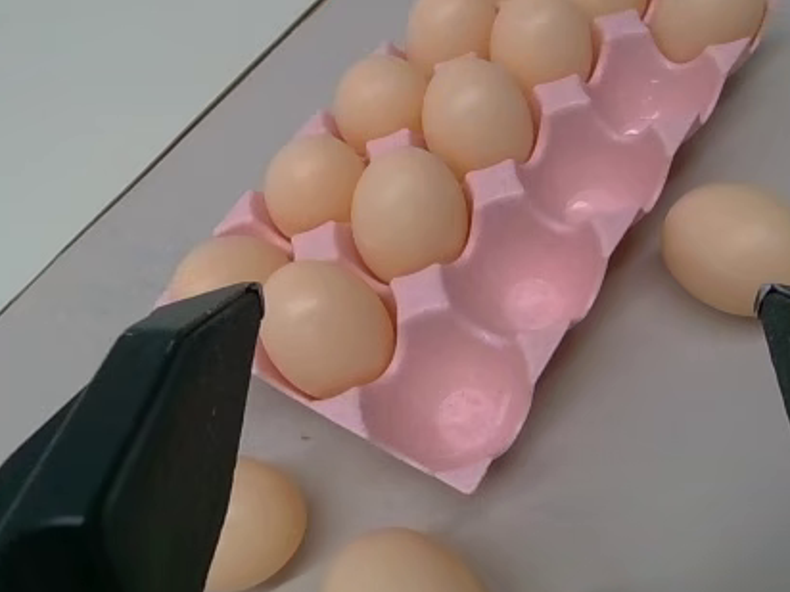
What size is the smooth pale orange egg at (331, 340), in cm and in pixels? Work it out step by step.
Real size ≈ 4.1 cm
Opposite edges: (293, 263), (354, 385)
Size in the image = √((354 - 293)² + (385 - 263)²) = 136 px
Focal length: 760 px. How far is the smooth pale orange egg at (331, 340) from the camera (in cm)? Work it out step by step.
Distance from the camera = focal length · real size / size in the image = 760 · 4.1 / 136 = 22.9 cm
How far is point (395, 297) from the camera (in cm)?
23.0
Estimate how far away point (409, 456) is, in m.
0.213
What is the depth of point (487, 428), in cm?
22.4
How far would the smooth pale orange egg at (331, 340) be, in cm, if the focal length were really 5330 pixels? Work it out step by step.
Distance from the camera = focal length · real size / size in the image = 5330 · 4.1 / 136 = 160.7 cm
